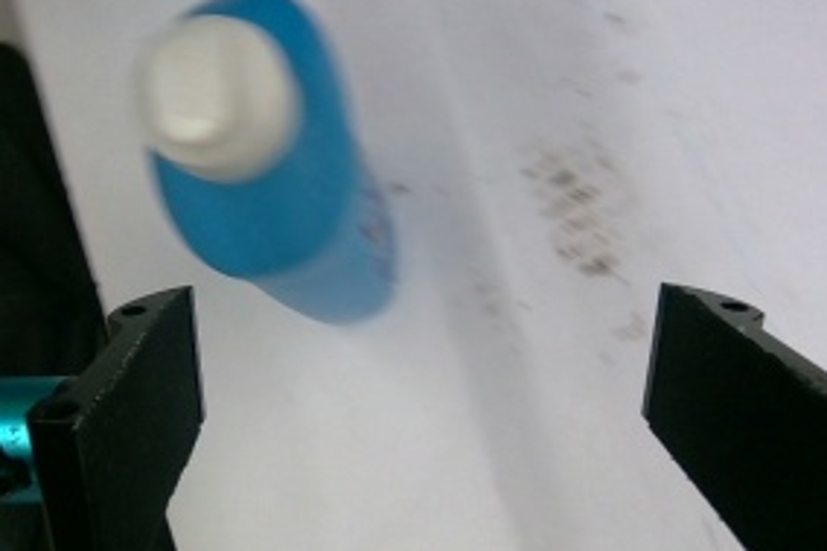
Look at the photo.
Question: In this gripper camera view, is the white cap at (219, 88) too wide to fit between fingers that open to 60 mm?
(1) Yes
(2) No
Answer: (2)

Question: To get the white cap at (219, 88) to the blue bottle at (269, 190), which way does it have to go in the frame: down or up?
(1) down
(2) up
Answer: (1)

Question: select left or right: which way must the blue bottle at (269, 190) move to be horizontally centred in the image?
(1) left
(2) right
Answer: (2)

